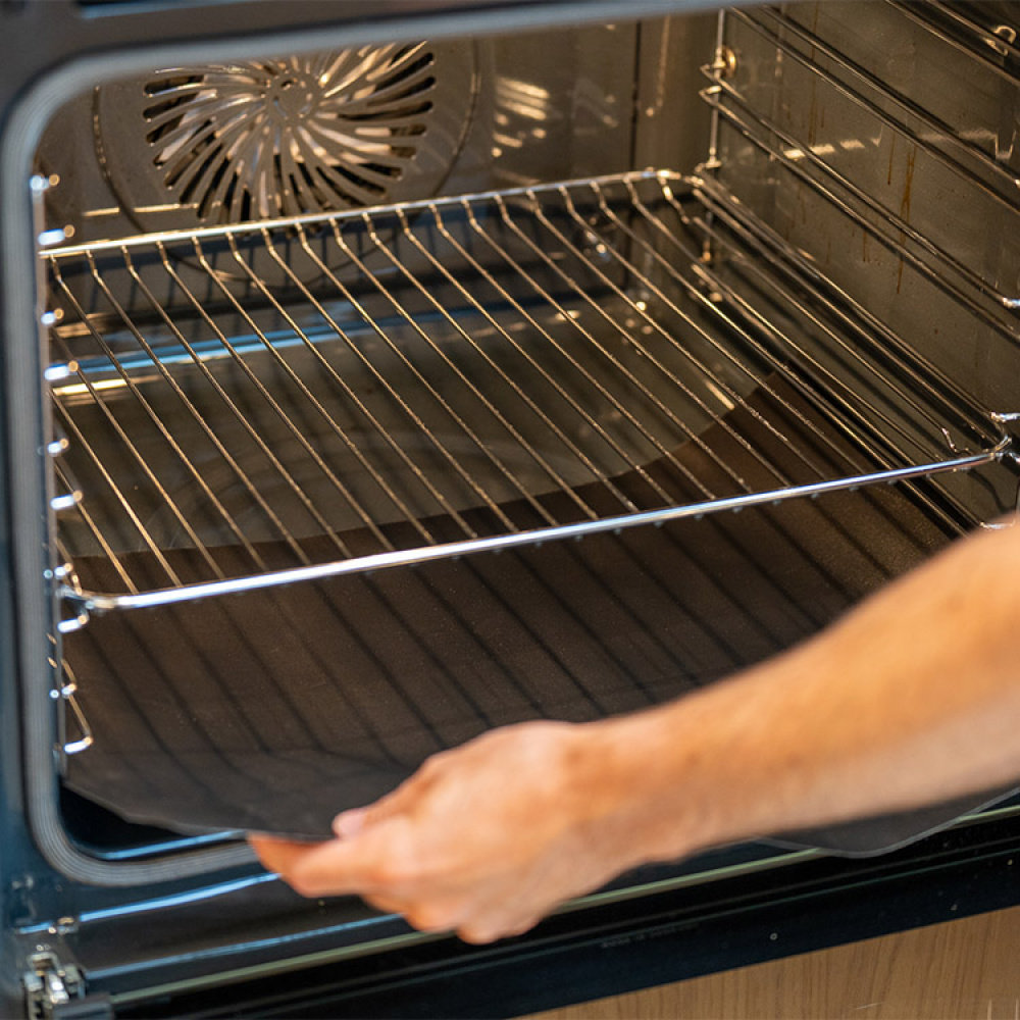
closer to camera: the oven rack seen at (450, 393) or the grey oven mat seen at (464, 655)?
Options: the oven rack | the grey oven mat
the grey oven mat
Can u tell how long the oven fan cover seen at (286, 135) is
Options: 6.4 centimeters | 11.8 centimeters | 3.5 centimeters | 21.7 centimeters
21.7 centimeters
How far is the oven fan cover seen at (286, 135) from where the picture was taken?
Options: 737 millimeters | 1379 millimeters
1379 millimeters
